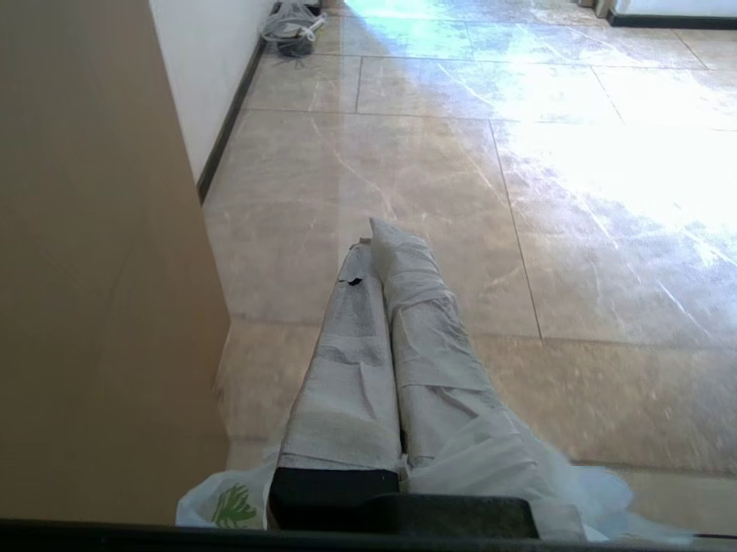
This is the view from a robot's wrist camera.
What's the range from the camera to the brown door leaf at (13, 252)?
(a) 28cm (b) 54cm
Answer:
(a)
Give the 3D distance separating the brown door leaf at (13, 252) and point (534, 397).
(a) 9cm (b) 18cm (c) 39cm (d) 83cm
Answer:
(d)
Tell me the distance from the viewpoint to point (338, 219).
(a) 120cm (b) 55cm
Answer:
(a)
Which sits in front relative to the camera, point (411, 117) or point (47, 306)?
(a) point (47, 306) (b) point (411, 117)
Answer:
(a)
